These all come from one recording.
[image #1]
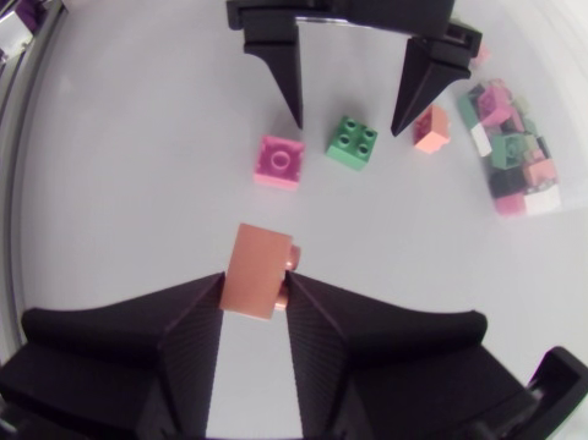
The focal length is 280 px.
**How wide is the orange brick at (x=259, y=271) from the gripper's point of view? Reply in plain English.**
To fit around the orange brick at (x=259, y=271), the fingers should spread 2.1 cm.

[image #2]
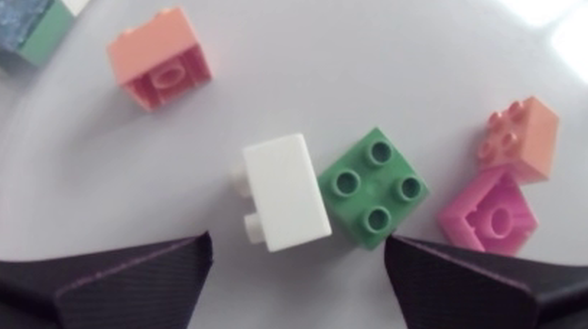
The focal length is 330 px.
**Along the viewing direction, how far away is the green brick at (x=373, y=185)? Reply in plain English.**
Looking through the camera, the green brick at (x=373, y=185) is about 10.8 cm away.

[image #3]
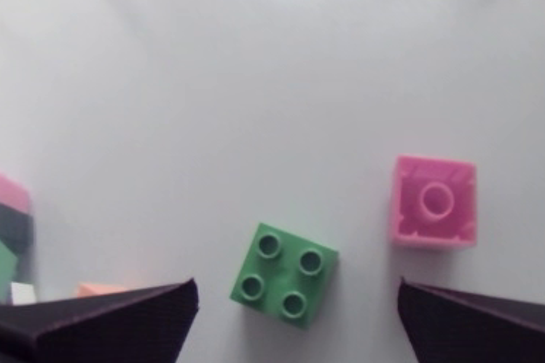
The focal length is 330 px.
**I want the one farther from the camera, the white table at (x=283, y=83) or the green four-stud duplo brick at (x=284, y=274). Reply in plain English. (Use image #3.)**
Checking the white table at (x=283, y=83) against the green four-stud duplo brick at (x=284, y=274), the farther from the camera turns out to be the white table.

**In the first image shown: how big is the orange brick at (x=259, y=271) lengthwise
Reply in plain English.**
From one end to the other, the orange brick at (x=259, y=271) is roughly 3.1 cm.

